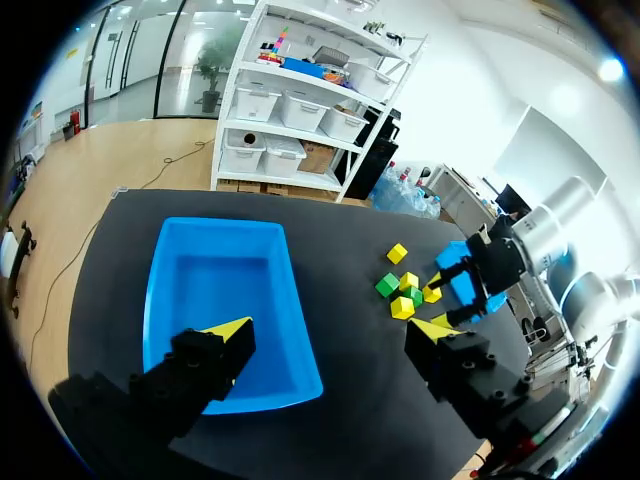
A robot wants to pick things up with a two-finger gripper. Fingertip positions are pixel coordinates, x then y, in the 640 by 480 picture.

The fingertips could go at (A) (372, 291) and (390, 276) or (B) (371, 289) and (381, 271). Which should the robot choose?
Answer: A

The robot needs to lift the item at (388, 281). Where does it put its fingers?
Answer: [[375, 277], [394, 296]]

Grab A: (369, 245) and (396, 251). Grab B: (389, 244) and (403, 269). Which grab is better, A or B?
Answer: B

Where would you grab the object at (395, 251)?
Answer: [[387, 248], [402, 264]]

